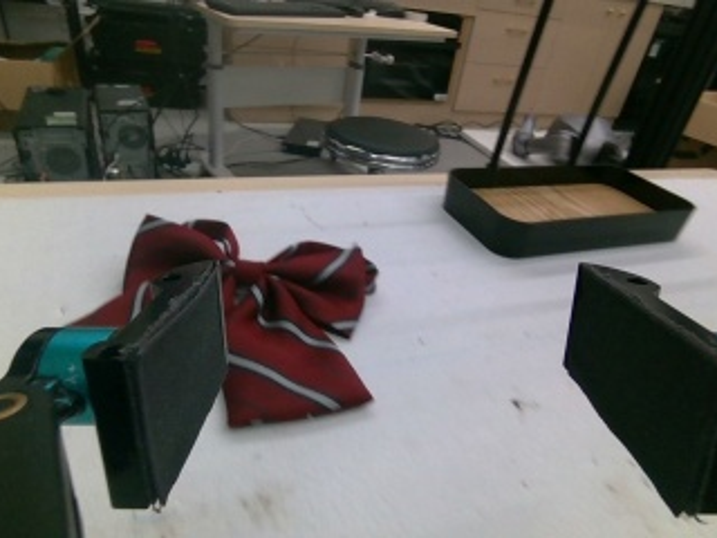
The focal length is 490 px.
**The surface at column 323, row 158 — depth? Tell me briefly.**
225cm from the camera.

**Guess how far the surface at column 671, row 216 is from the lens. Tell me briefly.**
The camera is 40cm from the surface at column 671, row 216.

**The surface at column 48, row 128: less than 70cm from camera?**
No

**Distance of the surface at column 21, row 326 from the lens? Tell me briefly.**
About 23cm.

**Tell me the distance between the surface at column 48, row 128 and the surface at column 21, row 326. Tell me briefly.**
About 121cm apart.

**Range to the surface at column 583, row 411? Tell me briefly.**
About 24cm.

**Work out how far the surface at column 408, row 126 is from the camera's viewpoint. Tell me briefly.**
The camera is 139cm from the surface at column 408, row 126.

